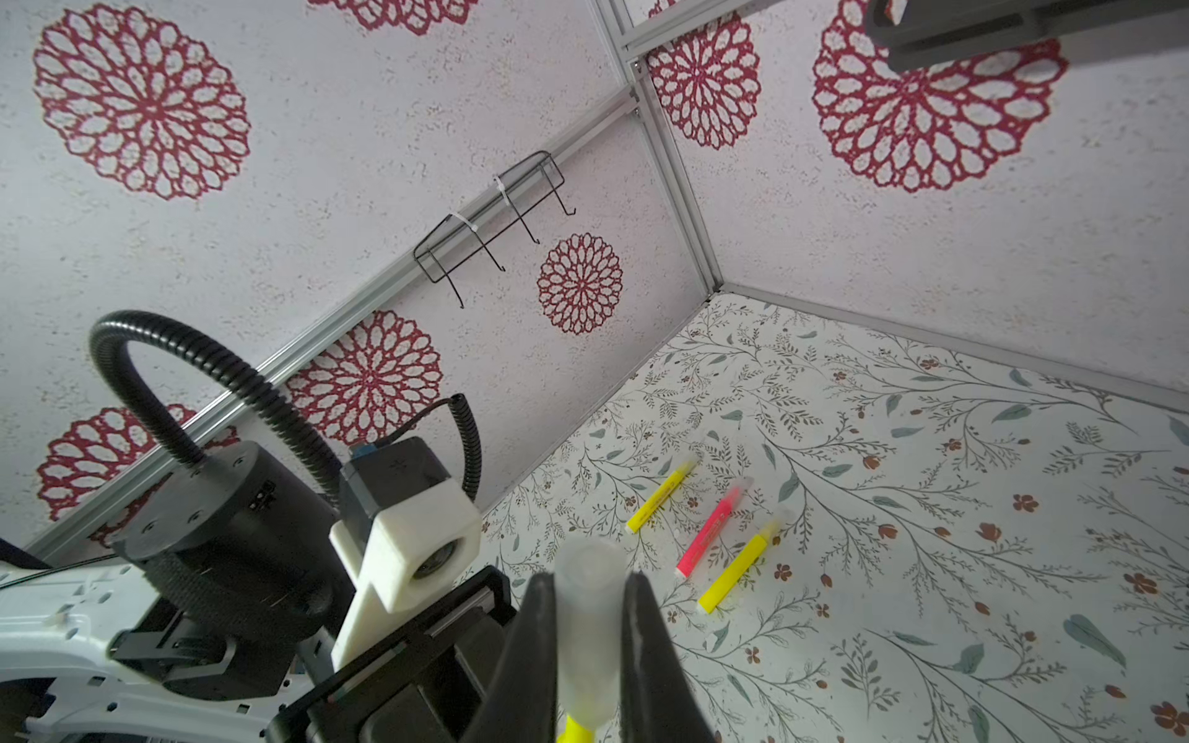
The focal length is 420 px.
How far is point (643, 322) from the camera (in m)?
0.839
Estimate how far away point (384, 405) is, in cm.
65.4
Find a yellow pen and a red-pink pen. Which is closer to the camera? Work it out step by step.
Yellow pen: at (687, 465), depth ≈ 56.3 cm
Red-pink pen: at (716, 522), depth ≈ 48.4 cm
Compare the depths: 48.4 < 56.3
Closer to the camera: red-pink pen
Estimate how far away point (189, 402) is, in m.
0.539
